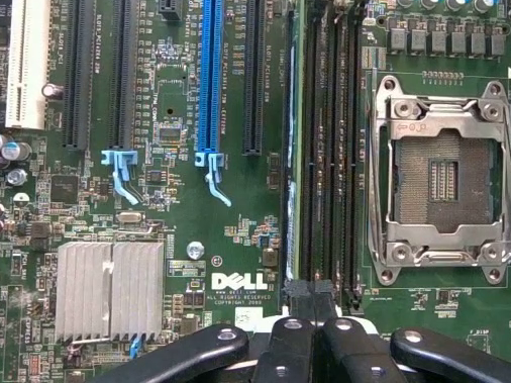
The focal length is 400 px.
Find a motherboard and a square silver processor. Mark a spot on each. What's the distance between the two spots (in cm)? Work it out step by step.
Motherboard: at (237, 99), depth ≈ 19.5 cm
Square silver processor: at (446, 216), depth ≈ 19.9 cm
Difference in the image plane ≈ 11.9 cm
Depth difference = 19.9 - 19.5 = 0.4 cm
Distance = √(difference in the image plane² + depth difference²) = √(11.9² + 0.4²) = 11.9 cm
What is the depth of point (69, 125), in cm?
18.0
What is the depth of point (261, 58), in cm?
19.3
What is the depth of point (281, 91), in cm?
19.7
